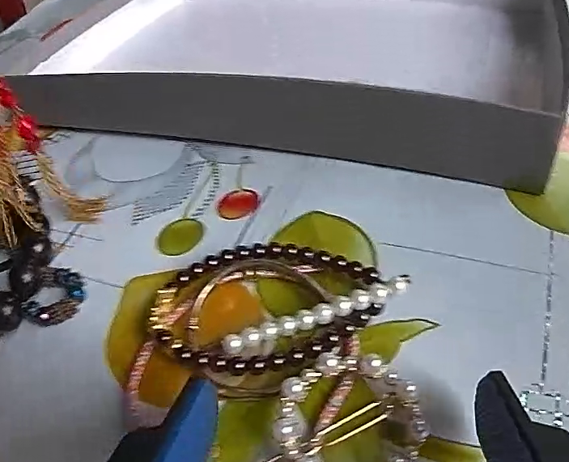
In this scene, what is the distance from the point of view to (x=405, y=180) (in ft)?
0.631

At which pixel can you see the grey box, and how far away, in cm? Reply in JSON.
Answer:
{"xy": [315, 119], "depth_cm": 19.6}

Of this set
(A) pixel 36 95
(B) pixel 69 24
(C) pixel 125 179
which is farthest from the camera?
(B) pixel 69 24

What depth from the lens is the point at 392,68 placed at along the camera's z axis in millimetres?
252

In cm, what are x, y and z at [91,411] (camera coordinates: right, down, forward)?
(-6.3, 5.6, 14.3)

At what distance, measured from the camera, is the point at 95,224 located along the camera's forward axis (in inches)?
8.14

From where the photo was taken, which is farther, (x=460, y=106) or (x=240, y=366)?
(x=460, y=106)

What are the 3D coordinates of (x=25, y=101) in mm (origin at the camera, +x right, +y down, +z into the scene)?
(-155, -78, 262)

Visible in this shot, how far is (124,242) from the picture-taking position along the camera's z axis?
195 mm

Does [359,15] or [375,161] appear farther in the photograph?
[359,15]

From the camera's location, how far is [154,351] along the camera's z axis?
0.507ft

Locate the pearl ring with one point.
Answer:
[348, 434]

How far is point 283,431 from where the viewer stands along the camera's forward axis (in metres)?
0.122

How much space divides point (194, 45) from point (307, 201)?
7.10 inches

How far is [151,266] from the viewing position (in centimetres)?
18.3

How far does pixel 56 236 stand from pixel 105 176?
0.039m

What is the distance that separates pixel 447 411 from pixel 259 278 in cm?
7.7

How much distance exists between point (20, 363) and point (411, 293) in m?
0.142

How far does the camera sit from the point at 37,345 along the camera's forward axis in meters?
0.166
